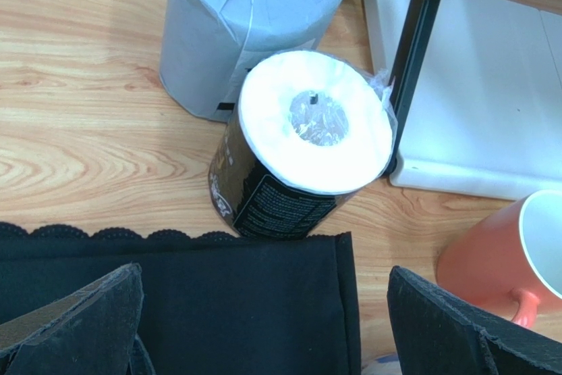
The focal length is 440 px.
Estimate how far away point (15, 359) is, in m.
0.07
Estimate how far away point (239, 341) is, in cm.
29.6
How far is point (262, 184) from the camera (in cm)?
26.0
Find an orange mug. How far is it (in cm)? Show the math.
Pixel: (528, 263)
Edge pixels: (500, 210), (546, 310)
Span in the image = √((546 - 500)² + (310 - 210)²) = 110 px
Actual span ≈ 7.3 cm
Distance from the camera = focal length · actual span / span in the image = 440 · 7.3 / 110 = 29.2 cm
